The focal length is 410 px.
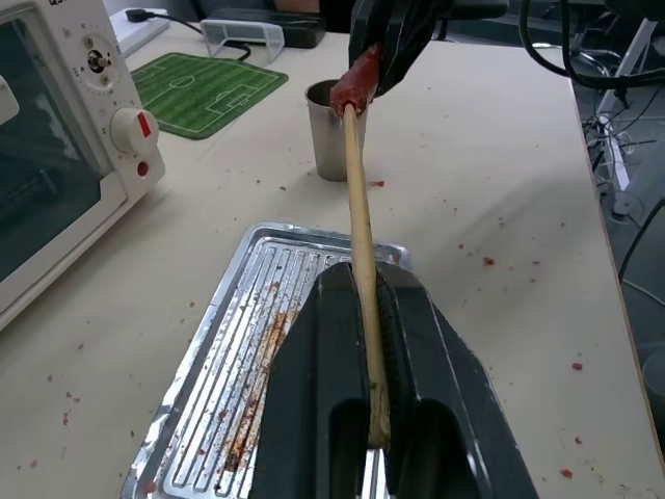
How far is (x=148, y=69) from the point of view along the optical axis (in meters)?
0.626

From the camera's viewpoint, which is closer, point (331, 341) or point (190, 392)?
point (331, 341)

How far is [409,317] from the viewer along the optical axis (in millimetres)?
71

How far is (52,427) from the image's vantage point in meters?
0.247

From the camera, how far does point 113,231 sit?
1.218ft

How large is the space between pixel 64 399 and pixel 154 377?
0.056 metres

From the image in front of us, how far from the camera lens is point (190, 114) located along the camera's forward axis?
0.516m

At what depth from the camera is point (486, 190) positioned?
0.394m

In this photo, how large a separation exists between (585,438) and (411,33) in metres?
0.242

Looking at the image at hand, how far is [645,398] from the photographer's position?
0.808 feet

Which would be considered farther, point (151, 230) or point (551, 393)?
point (151, 230)

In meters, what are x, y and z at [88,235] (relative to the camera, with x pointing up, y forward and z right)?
(0.013, 0.318, -0.186)

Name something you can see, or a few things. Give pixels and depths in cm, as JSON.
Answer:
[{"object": "cup", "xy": [327, 146], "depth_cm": 38.6}]

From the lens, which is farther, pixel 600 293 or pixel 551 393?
pixel 600 293

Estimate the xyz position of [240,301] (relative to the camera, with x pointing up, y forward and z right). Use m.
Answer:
(-0.037, 0.306, -0.065)

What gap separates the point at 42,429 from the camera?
246 mm

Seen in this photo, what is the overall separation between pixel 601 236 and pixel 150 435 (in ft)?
1.226

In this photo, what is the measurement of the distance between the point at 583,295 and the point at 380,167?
0.730 feet
